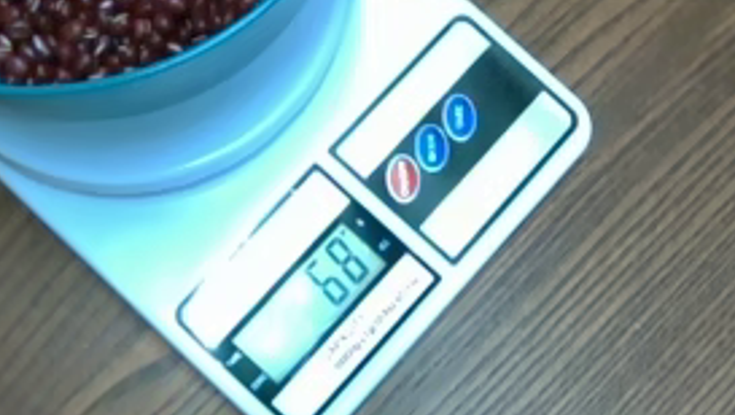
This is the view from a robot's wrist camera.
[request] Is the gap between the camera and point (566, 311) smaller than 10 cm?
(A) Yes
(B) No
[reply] B
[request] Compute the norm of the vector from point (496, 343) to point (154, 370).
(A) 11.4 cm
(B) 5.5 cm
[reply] A
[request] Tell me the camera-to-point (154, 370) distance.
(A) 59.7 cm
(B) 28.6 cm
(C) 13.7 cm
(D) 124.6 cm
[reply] B
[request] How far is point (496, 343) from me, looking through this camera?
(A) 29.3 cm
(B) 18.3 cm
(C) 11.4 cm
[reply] A
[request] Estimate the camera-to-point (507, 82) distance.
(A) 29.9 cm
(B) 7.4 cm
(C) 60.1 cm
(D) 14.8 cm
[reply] A
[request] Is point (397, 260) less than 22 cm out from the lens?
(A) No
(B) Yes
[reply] A
